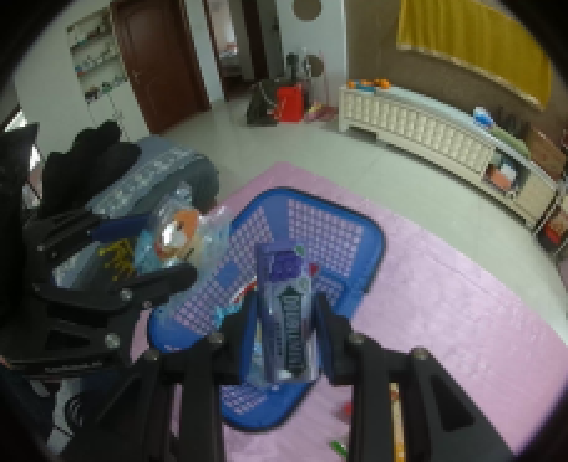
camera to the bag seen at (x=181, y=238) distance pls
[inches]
4.5
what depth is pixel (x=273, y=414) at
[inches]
5.2
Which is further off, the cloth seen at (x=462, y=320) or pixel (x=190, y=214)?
cloth seen at (x=462, y=320)
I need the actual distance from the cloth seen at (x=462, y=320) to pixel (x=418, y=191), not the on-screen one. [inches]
38.5
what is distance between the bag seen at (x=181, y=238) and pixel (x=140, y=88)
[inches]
103.0
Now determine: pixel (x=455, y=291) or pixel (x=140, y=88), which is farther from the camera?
pixel (x=140, y=88)
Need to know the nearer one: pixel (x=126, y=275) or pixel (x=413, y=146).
pixel (x=126, y=275)
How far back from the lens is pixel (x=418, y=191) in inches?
40.2
